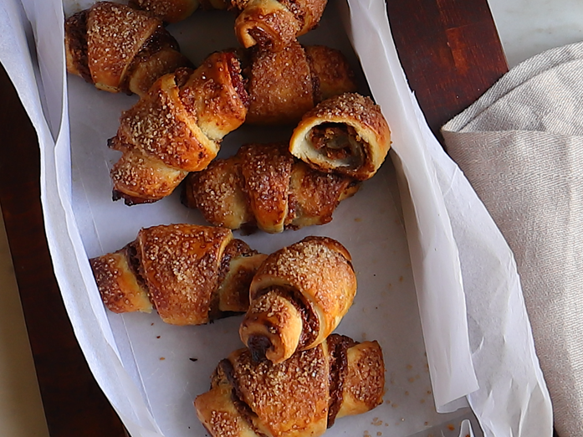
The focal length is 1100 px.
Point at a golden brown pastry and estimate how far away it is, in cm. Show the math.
Pixel: (291, 393)
Edge pixels: (199, 419), (383, 368)
Apparent span = sqrt((383 - 199)^2 + (419 - 368)^2) = 191 px
True span ≈ 7.3 cm
Depth = focal length * true span / apparent span = 1100 * 7.3 / 191 = 42.0 cm
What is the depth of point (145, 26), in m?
0.442
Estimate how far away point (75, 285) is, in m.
0.416
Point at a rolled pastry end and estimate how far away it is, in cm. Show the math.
Pixel: (343, 136)
Edge pixels: (290, 138), (390, 136)
Apparent span = sqrt((390 - 290)^2 + (138 - 136)^2) = 100 px
True span ≈ 3.8 cm
Depth = focal length * true span / apparent span = 1100 * 3.8 / 100 = 41.8 cm
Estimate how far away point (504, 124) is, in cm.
46.0
